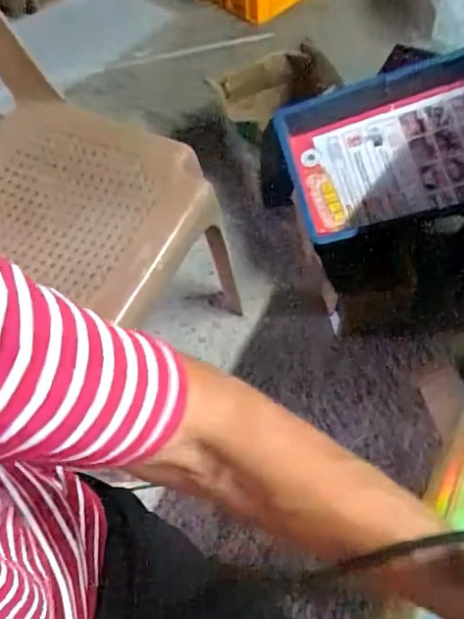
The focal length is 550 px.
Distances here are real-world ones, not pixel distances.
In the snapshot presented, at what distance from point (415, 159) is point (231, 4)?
2.389 feet

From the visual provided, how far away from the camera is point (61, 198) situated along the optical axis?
73.3 centimetres

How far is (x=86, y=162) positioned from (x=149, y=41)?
831 mm

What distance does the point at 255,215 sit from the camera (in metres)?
1.105

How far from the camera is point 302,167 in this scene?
3.392ft

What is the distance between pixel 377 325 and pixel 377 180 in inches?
10.50

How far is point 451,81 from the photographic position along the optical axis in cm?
98.5

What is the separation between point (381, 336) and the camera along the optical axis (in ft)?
3.329

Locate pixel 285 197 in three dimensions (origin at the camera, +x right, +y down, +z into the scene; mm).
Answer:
(105, -215, 1067)

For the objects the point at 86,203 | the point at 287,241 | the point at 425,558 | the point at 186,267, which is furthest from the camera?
the point at 186,267

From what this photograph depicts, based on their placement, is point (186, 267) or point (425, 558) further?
point (186, 267)

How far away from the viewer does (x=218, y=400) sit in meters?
0.256

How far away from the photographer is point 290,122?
1.005 metres

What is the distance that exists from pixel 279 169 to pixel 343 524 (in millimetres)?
883

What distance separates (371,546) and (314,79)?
44.32 inches

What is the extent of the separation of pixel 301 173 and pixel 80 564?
827mm

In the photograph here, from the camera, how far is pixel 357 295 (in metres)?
1.023

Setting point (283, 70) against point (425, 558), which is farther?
point (283, 70)

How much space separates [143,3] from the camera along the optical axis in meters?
1.318

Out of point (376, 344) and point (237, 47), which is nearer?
point (376, 344)

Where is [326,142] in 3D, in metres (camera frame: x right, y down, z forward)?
(0.177, -0.311, 1.034)

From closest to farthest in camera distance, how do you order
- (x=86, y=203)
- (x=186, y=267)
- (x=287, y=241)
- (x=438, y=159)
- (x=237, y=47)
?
(x=86, y=203) → (x=438, y=159) → (x=287, y=241) → (x=186, y=267) → (x=237, y=47)

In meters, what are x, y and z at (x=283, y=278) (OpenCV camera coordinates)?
(0.104, -0.062, 1.096)
